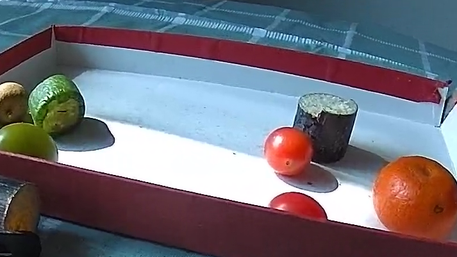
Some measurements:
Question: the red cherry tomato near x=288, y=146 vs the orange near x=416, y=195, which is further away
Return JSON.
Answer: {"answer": "red cherry tomato"}

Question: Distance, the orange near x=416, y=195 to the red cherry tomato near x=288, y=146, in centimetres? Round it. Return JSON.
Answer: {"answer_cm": 7}

